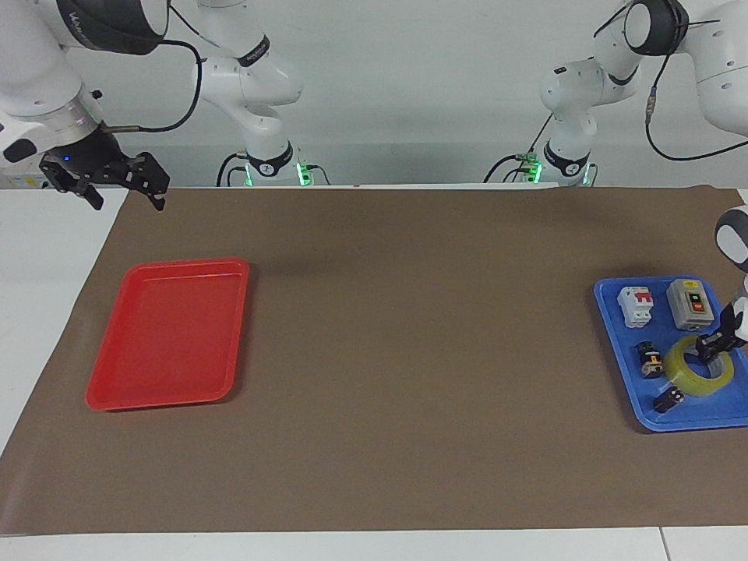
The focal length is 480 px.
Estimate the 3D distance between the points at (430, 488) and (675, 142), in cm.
176.9
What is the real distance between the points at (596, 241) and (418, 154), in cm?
100.0
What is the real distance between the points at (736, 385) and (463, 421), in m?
0.528
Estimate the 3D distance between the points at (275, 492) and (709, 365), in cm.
85.0
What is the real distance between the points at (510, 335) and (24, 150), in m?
0.825
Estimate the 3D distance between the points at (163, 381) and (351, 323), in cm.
37.6
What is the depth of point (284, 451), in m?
0.850
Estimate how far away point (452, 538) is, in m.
0.775
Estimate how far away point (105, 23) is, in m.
0.506
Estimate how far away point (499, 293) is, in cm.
106.2
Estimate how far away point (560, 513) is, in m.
0.799
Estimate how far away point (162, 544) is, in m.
0.763
